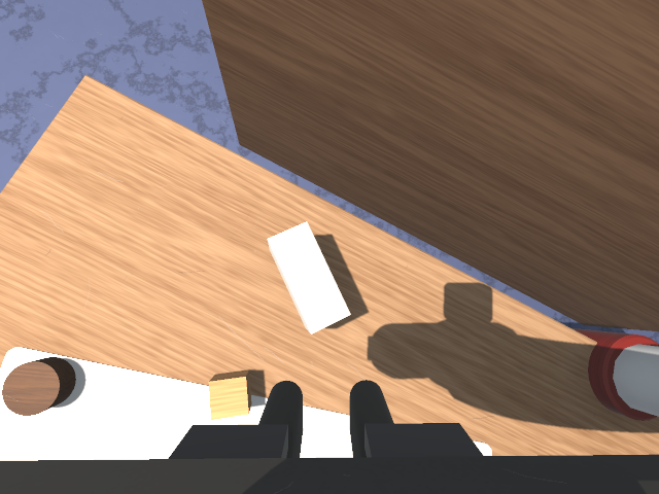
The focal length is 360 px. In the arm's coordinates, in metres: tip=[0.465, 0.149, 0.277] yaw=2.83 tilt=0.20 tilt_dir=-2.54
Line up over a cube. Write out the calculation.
Cube: pixel (230, 394)
Going straight down, the gripper lands at: (293, 332)
Offset right in the picture ~ -0.056 m
Offset up in the picture ~ -0.050 m
Picture right, in the arm's axes = (cos(yaw), sin(yaw)) = (cos(2.83), sin(2.83)) = (-0.952, 0.307)
Picture up, in the arm's axes = (-sin(yaw), cos(yaw)) = (-0.307, -0.952)
Move = offset right * picture right + offset up * picture up = -0.056 * (-0.952, 0.307) + (-0.050) * (-0.307, -0.952) = (0.069, 0.030) m
New position = tip + move = (0.465, 0.149) + (0.069, 0.030) = (0.534, 0.179) m
Distance to move = sqrt(0.069**2 + 0.030**2) = 0.075 m
Already lined up (within 0.02 m)? 0.075 >= 0.02, so no
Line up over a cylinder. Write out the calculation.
Cylinder: pixel (38, 386)
Going straight down, the gripper lands at: (293, 332)
Offset right in the picture ~ -0.216 m
Offset up in the picture ~ -0.039 m
Picture right, in the arm's axes = (cos(yaw), sin(yaw)) = (cos(2.83), sin(2.83)) = (-0.952, 0.307)
Picture up, in the arm's axes = (-sin(yaw), cos(yaw)) = (-0.307, -0.952)
Move = offset right * picture right + offset up * picture up = -0.216 * (-0.952, 0.307) + (-0.039) * (-0.307, -0.952) = (0.218, -0.029) m
New position = tip + move = (0.465, 0.149) + (0.218, -0.029) = (0.683, 0.120) m
Distance to move = sqrt(0.218**2 + (-0.029)**2) = 0.220 m
Already lined up (within 0.02 m)? 0.220 >= 0.02, so no
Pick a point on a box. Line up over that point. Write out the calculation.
Box: pixel (308, 278)
Going straight down, the gripper lands at: (293, 332)
Offset right in the picture ~ 0.010 m
Offset up in the picture ~ 0.051 m
Picture right, in the arm's axes = (cos(yaw), sin(yaw)) = (cos(2.83), sin(2.83)) = (-0.952, 0.307)
Picture up, in the arm's axes = (-sin(yaw), cos(yaw)) = (-0.307, -0.952)
Move = offset right * picture right + offset up * picture up = 0.010 * (-0.952, 0.307) + 0.051 * (-0.307, -0.952) = (-0.025, -0.045) m
New position = tip + move = (0.465, 0.149) + (-0.025, -0.045) = (0.440, 0.104) m
Distance to move = sqrt((-0.025)**2 + (-0.045)**2) = 0.051 m
Already lined up (within 0.02 m)? 0.051 >= 0.02, so no
